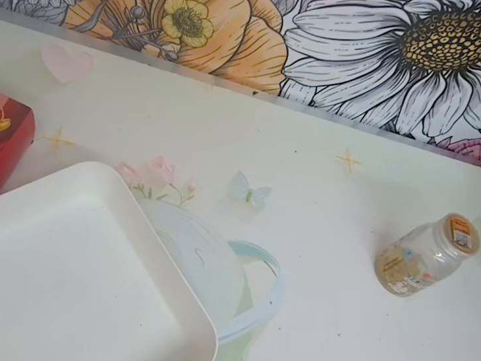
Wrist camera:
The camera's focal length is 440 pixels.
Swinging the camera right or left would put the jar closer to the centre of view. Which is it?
right
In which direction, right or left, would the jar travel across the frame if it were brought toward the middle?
left
